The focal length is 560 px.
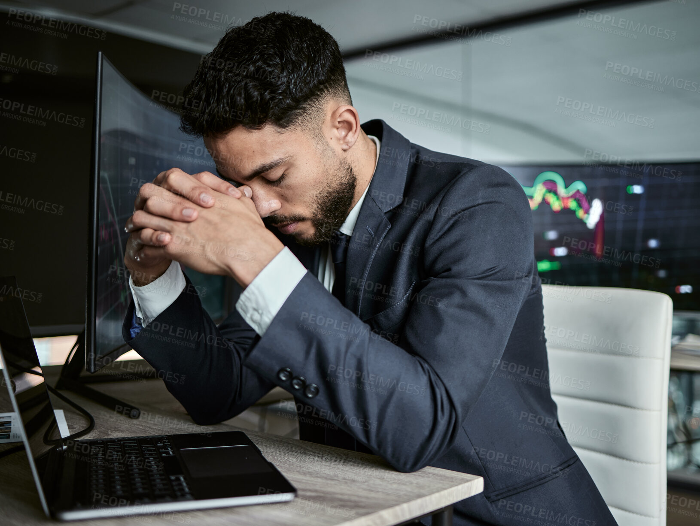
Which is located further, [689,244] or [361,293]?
[689,244]

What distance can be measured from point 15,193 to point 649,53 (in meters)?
3.39

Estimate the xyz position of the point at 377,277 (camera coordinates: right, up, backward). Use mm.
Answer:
(50, -27, -1023)

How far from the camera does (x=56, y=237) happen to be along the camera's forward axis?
2172mm

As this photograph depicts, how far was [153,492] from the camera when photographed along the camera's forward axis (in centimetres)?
60

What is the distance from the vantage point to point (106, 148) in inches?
36.9

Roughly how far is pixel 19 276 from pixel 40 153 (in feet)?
1.58

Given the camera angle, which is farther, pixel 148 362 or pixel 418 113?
pixel 418 113

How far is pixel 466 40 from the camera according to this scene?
3641 millimetres

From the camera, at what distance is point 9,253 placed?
2.08 meters

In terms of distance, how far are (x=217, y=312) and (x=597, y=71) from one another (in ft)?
9.49

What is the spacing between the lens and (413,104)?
14.3ft

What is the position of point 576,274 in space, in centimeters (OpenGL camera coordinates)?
(156, -8, -387)

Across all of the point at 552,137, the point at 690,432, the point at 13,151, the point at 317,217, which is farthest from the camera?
the point at 552,137

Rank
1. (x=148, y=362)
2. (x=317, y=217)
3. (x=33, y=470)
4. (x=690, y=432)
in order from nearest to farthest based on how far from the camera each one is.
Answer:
(x=33, y=470) < (x=148, y=362) < (x=317, y=217) < (x=690, y=432)

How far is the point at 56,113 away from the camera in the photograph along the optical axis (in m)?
2.31

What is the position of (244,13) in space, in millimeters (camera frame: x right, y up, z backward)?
(-615, 1457, -3268)

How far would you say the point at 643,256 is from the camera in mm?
3680

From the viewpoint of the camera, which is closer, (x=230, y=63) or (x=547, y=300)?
(x=230, y=63)

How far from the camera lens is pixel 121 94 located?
3.47 feet

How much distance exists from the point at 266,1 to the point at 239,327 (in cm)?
251

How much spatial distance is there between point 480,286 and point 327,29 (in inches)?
123

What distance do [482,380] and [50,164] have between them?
6.64ft
